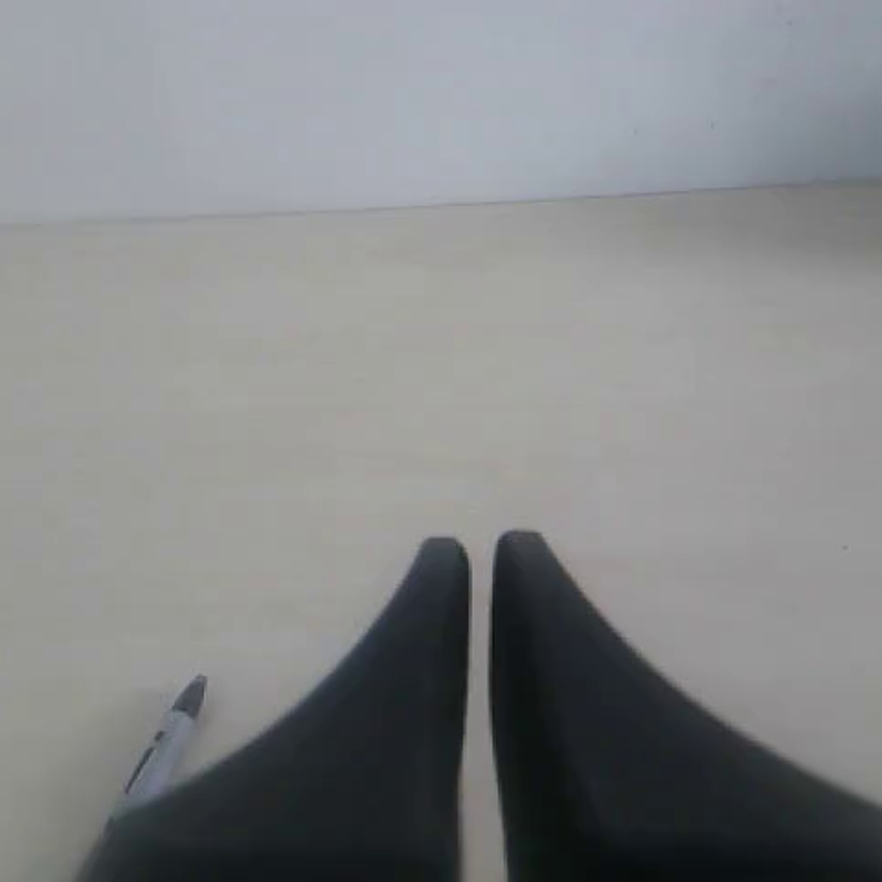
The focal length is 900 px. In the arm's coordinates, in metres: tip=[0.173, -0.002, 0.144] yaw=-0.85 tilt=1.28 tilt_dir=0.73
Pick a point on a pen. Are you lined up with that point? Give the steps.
Pen: at (168, 741)
Where the gripper would land if lowered vertically: below the picture
Gap right in the picture: about -0.118 m
Gap up in the picture: about 0.104 m
Picture right, in the arm's axes = (cos(yaw), sin(yaw)) = (cos(-0.85), sin(-0.85)) = (0.660, -0.751)
Picture up, in the arm's axes = (-sin(yaw), cos(yaw)) = (0.751, 0.660)
Move = gap right * picture right + gap up * picture up = -0.118 * (0.660, -0.751) + 0.104 * (0.751, 0.660) = (0.000, 0.157) m
Goal = tip + move = (0.173, -0.002) + (0.000, 0.157) = (0.173, 0.155) m
Length of the move = sqrt(0.000^2 + 0.157^2) = 0.157 m
Lined up (within 0.02 m)? 0.157 >= 0.02, so no
